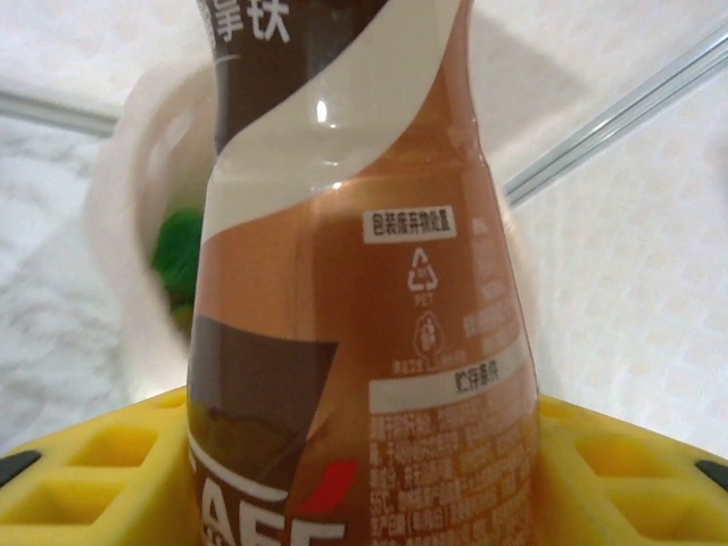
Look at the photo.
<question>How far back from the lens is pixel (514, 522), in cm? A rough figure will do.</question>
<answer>Approx. 6cm.</answer>
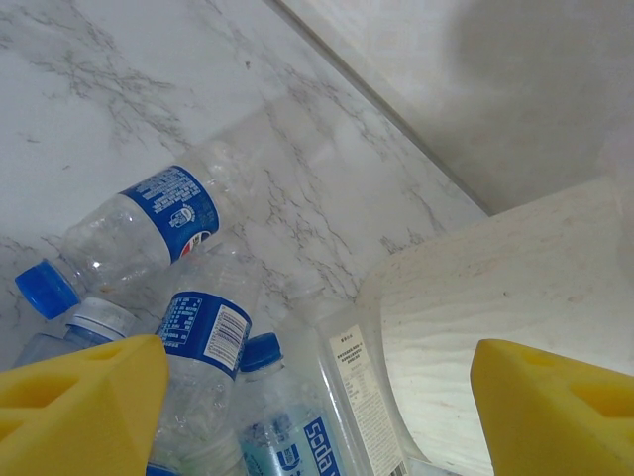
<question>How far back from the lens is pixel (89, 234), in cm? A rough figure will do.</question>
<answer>Approx. 22cm.</answer>
